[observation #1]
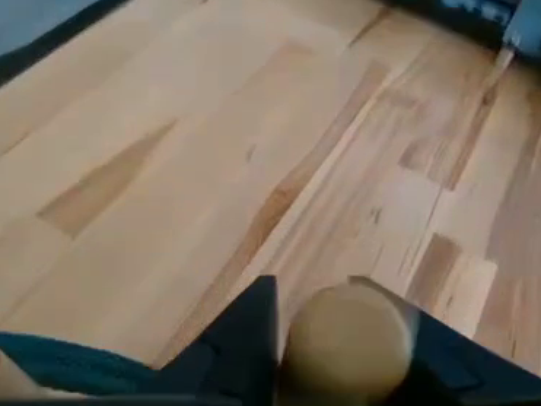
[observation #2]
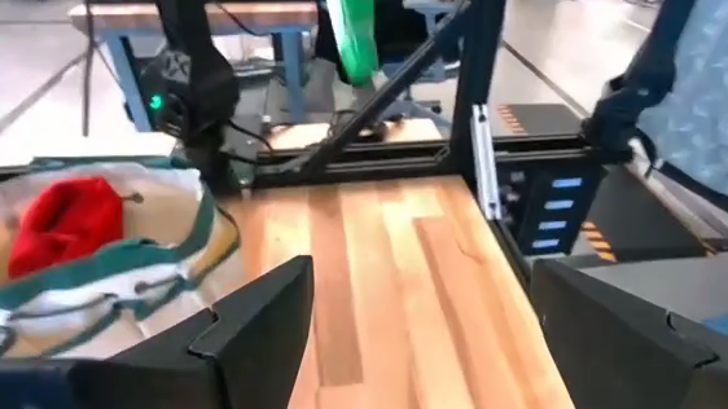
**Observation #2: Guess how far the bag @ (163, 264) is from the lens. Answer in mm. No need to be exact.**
322 mm

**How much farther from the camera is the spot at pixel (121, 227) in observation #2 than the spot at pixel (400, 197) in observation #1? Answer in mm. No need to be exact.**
51 mm

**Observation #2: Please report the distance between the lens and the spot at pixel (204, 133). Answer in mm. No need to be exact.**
555 mm

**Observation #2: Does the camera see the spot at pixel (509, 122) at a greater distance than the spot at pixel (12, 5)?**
nope

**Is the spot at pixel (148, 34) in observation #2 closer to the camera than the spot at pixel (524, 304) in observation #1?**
nope

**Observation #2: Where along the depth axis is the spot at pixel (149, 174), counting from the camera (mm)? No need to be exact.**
385 mm

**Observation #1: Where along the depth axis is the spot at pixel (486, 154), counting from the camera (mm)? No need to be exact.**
351 mm

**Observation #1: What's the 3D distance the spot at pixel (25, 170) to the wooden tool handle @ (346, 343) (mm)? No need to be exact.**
290 mm

